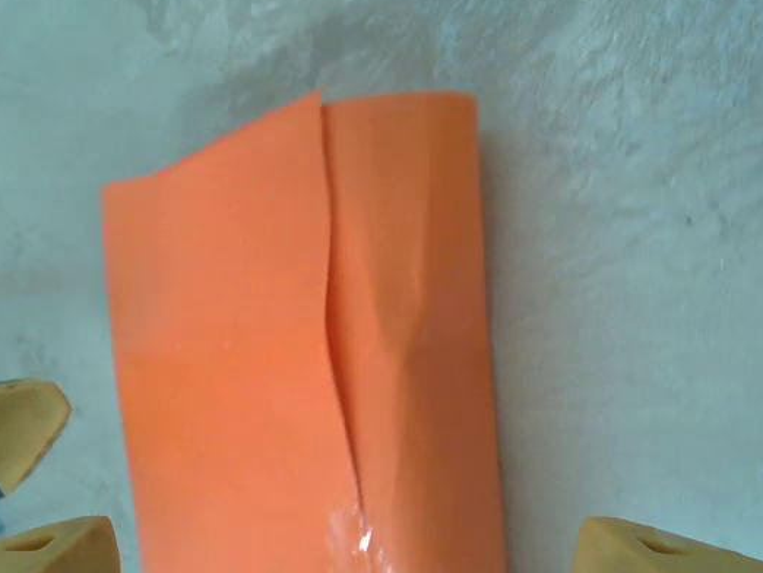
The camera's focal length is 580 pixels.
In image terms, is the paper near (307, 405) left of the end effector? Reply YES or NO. YES.
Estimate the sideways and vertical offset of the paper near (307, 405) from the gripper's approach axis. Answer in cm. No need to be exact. 1cm left, 2cm down.
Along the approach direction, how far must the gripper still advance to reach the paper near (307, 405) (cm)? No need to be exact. Approximately 7cm.
